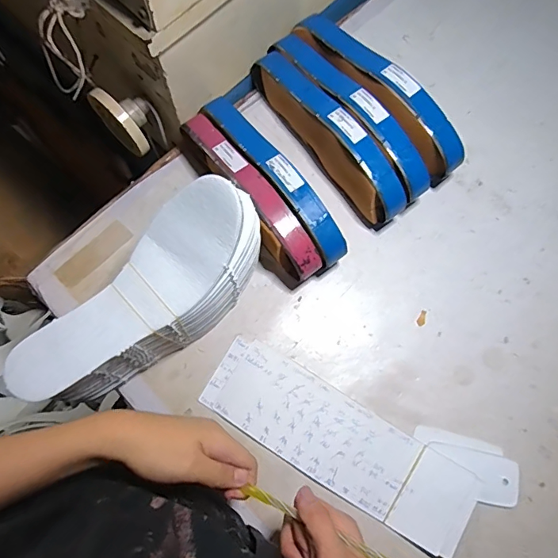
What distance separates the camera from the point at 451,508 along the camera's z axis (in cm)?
48.7

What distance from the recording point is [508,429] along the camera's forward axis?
20.63 inches

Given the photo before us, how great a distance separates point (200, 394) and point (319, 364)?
14.6 cm

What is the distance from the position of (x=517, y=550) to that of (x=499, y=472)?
0.269 feet

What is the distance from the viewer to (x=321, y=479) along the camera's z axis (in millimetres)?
498

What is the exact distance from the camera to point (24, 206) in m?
1.317

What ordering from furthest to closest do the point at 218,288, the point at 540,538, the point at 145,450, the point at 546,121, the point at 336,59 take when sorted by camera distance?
the point at 546,121, the point at 336,59, the point at 540,538, the point at 218,288, the point at 145,450

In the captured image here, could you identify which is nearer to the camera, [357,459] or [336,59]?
[357,459]

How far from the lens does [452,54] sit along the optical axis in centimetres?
68.3

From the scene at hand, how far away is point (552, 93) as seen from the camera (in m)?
0.660

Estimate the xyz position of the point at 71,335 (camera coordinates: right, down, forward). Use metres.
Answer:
(-0.192, 0.052, 0.412)

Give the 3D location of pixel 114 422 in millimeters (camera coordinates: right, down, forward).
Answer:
(-141, 124, 382)

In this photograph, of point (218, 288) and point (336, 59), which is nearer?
point (218, 288)

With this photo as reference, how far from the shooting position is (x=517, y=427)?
525 mm

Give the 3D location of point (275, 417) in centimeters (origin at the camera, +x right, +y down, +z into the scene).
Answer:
(-0.4, 16.1, 51.6)

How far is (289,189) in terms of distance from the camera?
0.506 metres

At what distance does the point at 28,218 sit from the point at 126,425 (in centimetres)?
116.1

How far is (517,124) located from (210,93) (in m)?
0.439

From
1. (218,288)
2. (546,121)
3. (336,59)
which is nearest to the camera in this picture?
(218,288)

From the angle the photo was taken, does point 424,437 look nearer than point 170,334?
No

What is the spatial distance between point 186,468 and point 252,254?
0.710 feet

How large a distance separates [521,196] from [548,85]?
7.81 inches

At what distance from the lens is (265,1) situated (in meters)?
0.540
